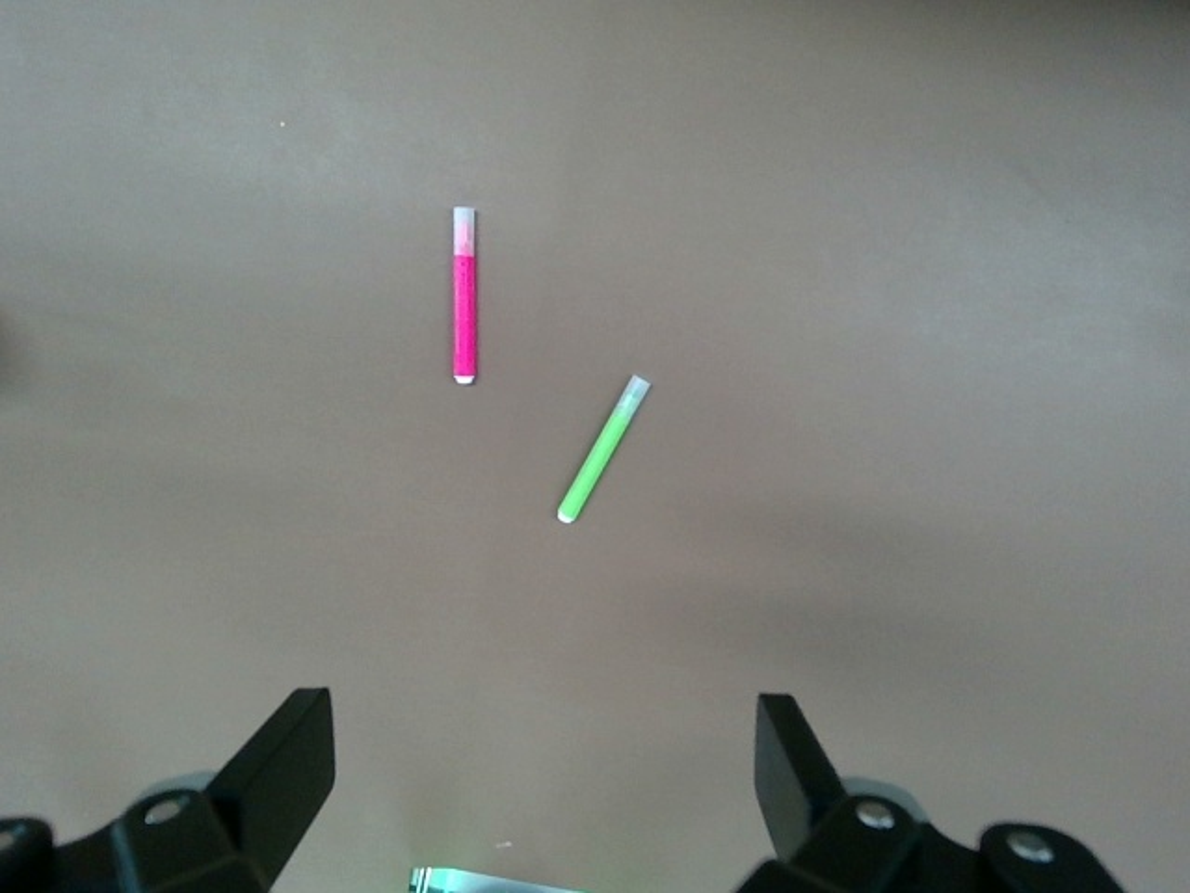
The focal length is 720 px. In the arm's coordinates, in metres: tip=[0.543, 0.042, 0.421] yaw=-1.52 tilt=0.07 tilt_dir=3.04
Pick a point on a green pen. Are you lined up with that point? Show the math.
Green pen: at (603, 451)
Going straight down, the gripper lands at: (586, 427)
Gap right in the picture: about 0.013 m
Gap up in the picture: about -0.018 m
Picture right, in the arm's axes = (cos(yaw), sin(yaw)) = (cos(-1.52), sin(-1.52)) = (0.051, -0.999)
Picture up, in the arm's axes = (-sin(yaw), cos(yaw)) = (0.999, 0.051)
Move = gap right * picture right + gap up * picture up = 0.013 * (0.051, -0.999) + (-0.018) * (0.999, 0.051) = (-0.017, -0.014) m
New position = tip + move = (0.543, 0.042) + (-0.017, -0.014) = (0.526, 0.028) m
Length of the move = sqrt((-0.017)^2 + (-0.014)^2) = 0.022 m
Lined up (within 0.02 m)? 0.022 >= 0.02, so no
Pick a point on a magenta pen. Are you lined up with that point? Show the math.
Magenta pen: at (465, 298)
Going straight down, the gripper lands at: (586, 427)
Gap right in the picture: about -0.091 m
Gap up in the picture: about 0.104 m
Picture right, in the arm's axes = (cos(yaw), sin(yaw)) = (cos(-1.52), sin(-1.52)) = (0.051, -0.999)
Picture up, in the arm's axes = (-sin(yaw), cos(yaw)) = (0.999, 0.051)
Move = gap right * picture right + gap up * picture up = -0.091 * (0.051, -0.999) + 0.104 * (0.999, 0.051) = (0.099, 0.096) m
New position = tip + move = (0.543, 0.042) + (0.099, 0.096) = (0.642, 0.138) m
Length of the move = sqrt(0.099^2 + 0.096^2) = 0.138 m
Lined up (within 0.02 m)? 0.138 >= 0.02, so no
